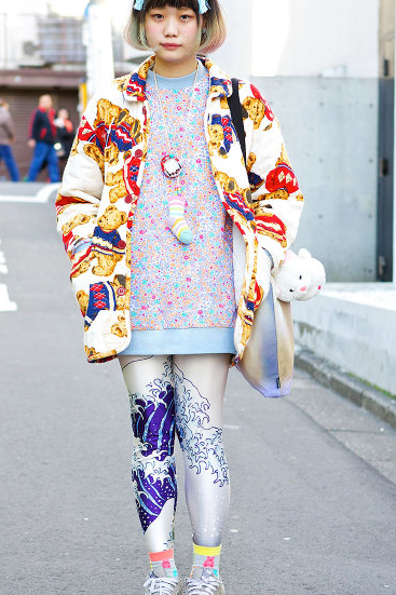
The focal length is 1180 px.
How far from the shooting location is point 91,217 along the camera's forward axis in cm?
349

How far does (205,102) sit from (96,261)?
0.58 metres

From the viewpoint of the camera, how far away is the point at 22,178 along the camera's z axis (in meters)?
34.1

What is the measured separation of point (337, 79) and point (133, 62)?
518 inches

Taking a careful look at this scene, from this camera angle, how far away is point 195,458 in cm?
355

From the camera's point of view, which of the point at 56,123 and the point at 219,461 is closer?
the point at 219,461

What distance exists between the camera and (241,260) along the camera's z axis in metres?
3.44

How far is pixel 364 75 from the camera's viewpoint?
11.7 metres

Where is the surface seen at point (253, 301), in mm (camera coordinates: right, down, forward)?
(157, 12, 3383)

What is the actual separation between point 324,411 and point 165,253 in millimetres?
3765

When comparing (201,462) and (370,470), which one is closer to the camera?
(201,462)

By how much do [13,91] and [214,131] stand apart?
102 feet

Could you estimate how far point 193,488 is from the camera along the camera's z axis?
3561 mm

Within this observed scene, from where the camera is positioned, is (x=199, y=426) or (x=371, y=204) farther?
(x=371, y=204)

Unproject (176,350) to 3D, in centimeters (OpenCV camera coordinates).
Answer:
(-6, 15, 343)

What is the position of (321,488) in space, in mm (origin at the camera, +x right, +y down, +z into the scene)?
(554, 860, 5350)

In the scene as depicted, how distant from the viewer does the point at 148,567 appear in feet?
13.6

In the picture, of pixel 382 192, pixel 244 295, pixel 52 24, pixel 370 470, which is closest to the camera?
pixel 244 295

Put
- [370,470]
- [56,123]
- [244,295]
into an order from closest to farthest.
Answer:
[244,295]
[370,470]
[56,123]

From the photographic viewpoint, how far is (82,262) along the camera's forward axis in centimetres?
342

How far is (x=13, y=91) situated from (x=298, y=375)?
26759 mm

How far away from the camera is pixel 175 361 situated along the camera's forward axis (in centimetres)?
352

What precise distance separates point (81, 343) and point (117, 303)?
5552 millimetres
